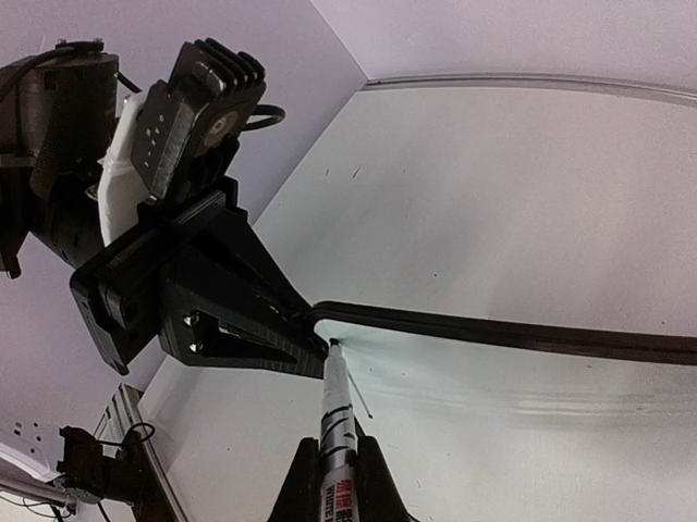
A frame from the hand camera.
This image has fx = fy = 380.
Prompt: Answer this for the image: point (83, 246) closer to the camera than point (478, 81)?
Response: yes

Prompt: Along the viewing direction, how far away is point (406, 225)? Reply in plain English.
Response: Estimated at 42.0 centimeters.

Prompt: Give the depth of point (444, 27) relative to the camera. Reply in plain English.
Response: Approximately 47.6 centimeters.

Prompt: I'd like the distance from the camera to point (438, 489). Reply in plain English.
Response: The depth is 24.8 centimeters.

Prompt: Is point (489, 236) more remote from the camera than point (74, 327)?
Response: no

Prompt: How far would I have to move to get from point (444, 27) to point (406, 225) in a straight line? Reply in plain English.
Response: That's roughly 32.9 centimeters.

